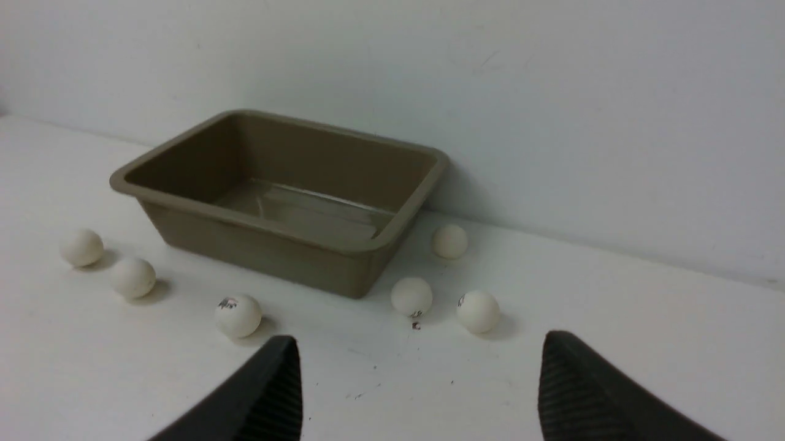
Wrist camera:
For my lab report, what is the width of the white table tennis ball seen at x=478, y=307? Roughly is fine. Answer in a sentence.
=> That'd be about 39 millimetres.
